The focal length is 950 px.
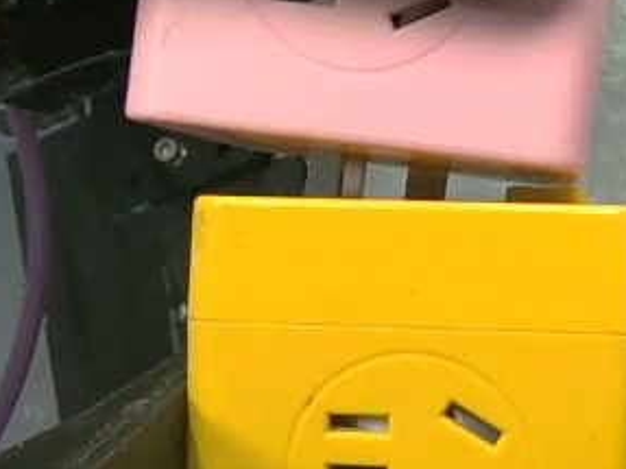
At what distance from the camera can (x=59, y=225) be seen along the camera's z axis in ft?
1.348

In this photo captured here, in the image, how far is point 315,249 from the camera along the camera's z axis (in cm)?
11.6

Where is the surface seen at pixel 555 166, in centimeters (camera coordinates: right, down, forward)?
(2.9, -0.8, 10.9)

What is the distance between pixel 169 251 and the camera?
38.5cm

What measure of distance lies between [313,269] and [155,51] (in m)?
0.033

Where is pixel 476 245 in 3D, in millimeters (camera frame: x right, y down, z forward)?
(20, 1, 112)

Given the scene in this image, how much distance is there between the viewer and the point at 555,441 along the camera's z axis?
0.360 feet

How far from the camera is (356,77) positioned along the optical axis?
114mm

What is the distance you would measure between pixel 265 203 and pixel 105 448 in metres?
0.034

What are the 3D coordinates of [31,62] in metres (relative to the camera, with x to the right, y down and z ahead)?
(-0.056, -0.035, 0.203)

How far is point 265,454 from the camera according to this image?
4.64 inches

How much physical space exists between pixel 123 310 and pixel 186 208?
0.047 metres

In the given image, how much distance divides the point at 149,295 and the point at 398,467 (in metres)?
0.280

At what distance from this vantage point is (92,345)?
15.33 inches

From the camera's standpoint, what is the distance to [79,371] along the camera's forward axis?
1.276 feet

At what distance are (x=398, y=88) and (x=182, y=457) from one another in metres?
0.052

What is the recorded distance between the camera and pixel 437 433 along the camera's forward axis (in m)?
0.113
